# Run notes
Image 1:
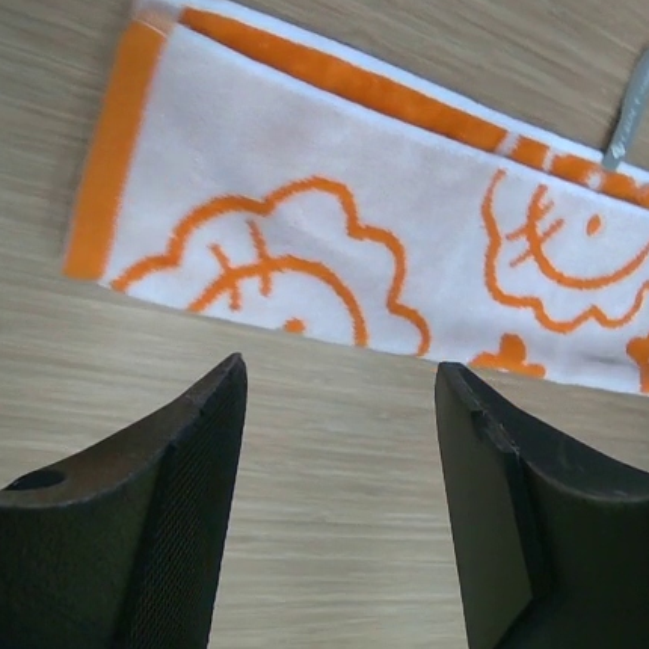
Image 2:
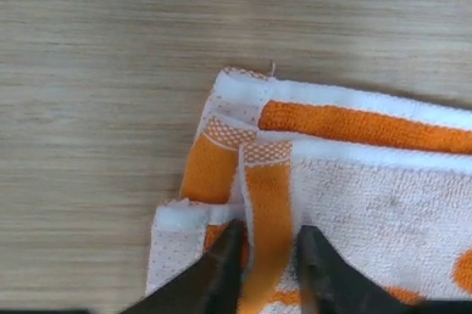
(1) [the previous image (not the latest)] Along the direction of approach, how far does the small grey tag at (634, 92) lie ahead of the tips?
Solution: 200 millimeters forward.
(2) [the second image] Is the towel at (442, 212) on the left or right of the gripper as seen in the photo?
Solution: For the towel at (442, 212), it's right.
